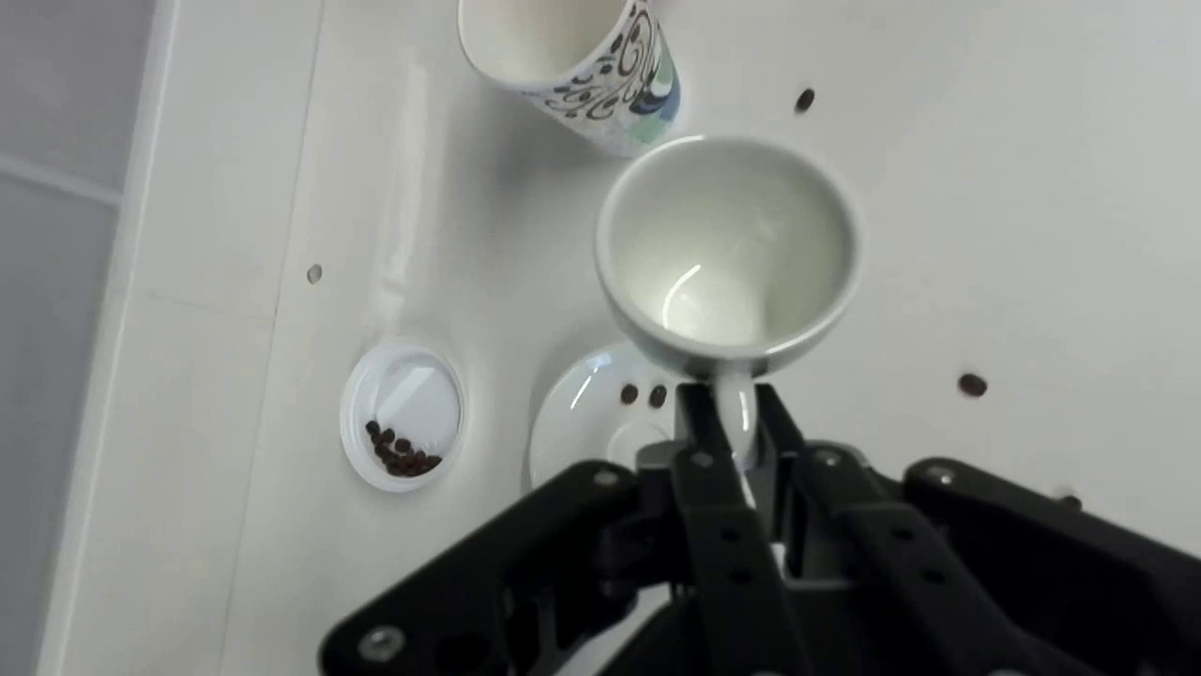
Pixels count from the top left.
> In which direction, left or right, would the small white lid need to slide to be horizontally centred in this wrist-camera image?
Right.
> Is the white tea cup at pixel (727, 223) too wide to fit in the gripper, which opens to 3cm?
Yes.
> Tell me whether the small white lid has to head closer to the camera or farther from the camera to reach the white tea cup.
Closer.
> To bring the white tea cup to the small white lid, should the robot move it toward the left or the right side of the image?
Left.
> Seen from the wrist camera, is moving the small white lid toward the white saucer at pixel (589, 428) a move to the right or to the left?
Right.
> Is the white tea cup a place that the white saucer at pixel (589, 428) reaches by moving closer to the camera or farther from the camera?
Closer.
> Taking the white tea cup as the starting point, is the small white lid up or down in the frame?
Down.
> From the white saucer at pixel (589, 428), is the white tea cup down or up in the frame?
Up.
